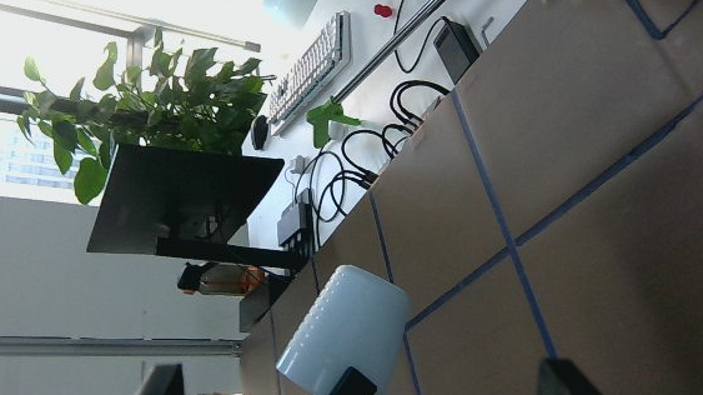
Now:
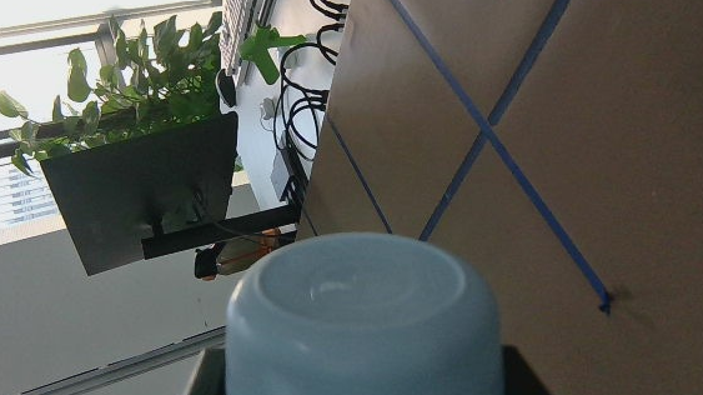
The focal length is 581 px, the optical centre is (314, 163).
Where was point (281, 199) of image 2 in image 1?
[281, 244]
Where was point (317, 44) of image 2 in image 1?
[381, 135]
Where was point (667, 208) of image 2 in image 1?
[625, 337]
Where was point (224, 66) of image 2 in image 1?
[266, 114]
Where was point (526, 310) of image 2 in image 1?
[497, 386]
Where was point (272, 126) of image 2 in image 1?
[296, 181]
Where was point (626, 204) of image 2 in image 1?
[598, 327]
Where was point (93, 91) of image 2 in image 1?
[115, 85]
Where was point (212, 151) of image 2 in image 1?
[251, 185]
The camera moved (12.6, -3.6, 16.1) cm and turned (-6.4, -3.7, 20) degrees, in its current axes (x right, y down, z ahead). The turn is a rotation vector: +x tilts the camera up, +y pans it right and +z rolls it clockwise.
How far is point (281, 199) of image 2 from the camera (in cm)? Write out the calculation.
Match in image 1: (281, 244)
Lens distortion: small
With the camera's turn undone = (281, 244) rotated by (6.4, 3.7, -20) degrees = (336, 180)
Shift in x = 336 − 281 = 55 px
Pixels from centre = 336 − 314 = 22 px
Depth = (focal length × move right − pixels from centre × move ahead) ÷ shift = (581 × 12.6 − 22 × 16.1) ÷ 55 = (7320.6 − 354.2) ÷ 55 = 6966.4 ÷ 55 = 126.7 cm
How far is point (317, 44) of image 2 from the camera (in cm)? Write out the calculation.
Match in image 1: (381, 135)
Lens distortion: small
With the camera's turn undone = (381, 135) rotated by (6.4, 3.7, -20) degrees = (394, 42)
Shift in x = 394 − 317 = 77 px
Pixels from centre = 394 − 314 = 80 px
Depth = (focal length × move right − pixels from centre × move ahead) ÷ shift = (581 × 12.6 − 80 × 16.1) ÷ 77 = (7320.6 − 1288) ÷ 77 = 6032.6 ÷ 77 = 78.3 cm
